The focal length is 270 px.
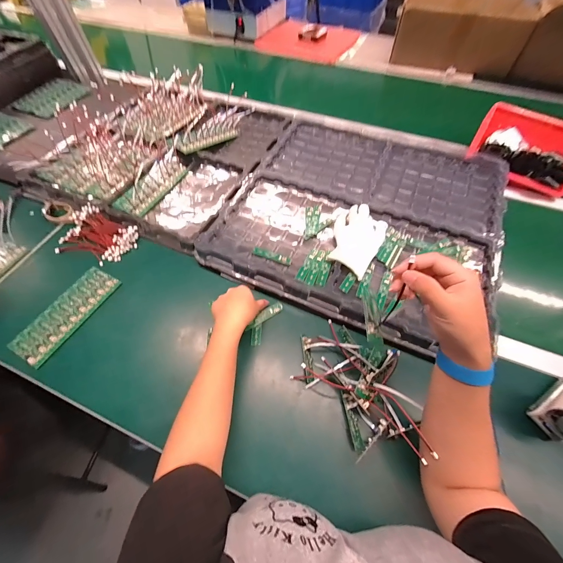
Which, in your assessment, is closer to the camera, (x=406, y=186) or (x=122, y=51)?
(x=406, y=186)

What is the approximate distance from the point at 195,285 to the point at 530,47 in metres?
1.398

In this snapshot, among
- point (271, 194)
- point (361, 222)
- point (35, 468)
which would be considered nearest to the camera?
point (361, 222)

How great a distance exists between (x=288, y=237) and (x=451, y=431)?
1.374ft

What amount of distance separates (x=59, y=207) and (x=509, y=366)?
0.991 meters

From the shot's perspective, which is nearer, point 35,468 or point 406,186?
point 406,186

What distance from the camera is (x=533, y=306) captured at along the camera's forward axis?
114.5 centimetres

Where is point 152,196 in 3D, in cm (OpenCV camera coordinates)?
(-31.8, -20.8, 65.5)

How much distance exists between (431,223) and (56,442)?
1.250 meters

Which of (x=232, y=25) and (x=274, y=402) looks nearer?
(x=274, y=402)

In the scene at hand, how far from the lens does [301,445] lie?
1.352 feet

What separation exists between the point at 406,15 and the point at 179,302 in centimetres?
126.8

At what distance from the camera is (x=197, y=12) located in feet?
3.901

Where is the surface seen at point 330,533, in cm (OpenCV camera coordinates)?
(4.9, 25.7, 27.1)

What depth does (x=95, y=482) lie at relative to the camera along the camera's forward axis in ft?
3.033

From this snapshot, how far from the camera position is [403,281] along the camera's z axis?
27.9 centimetres

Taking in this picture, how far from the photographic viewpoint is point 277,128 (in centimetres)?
80.9

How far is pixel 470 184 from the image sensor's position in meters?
0.650

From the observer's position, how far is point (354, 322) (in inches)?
18.60

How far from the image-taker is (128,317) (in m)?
0.537

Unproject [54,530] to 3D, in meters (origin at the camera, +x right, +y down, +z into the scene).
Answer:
(-0.737, 0.809, 0.864)

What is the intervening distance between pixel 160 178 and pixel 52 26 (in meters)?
0.745

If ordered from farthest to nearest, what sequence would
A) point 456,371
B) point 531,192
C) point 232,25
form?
point 232,25 > point 531,192 > point 456,371
